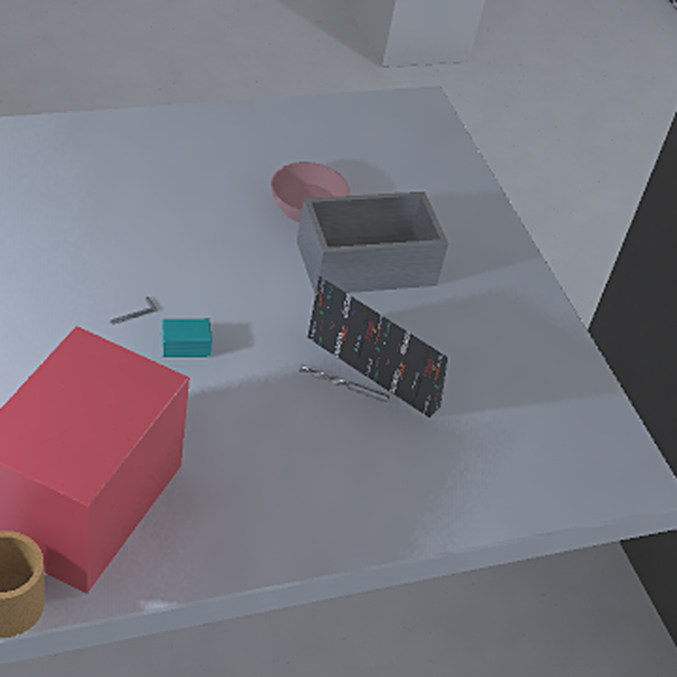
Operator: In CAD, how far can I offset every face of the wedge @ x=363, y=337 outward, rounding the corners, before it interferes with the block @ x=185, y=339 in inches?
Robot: 3
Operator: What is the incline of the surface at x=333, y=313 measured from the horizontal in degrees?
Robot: 90
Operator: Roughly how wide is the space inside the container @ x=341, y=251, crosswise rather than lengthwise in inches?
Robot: 2
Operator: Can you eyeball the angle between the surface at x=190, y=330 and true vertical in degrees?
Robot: 89
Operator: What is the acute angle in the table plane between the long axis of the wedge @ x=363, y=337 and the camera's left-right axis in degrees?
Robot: 37
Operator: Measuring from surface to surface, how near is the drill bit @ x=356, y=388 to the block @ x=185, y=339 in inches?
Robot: 3
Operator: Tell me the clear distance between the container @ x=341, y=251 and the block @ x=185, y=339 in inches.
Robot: 4
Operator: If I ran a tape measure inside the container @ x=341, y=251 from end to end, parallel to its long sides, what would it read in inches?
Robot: 4
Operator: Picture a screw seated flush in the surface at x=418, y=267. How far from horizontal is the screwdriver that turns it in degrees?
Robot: 0
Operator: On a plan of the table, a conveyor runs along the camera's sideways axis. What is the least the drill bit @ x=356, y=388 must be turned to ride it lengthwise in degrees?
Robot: 19
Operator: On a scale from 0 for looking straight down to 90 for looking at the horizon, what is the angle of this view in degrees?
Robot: 45
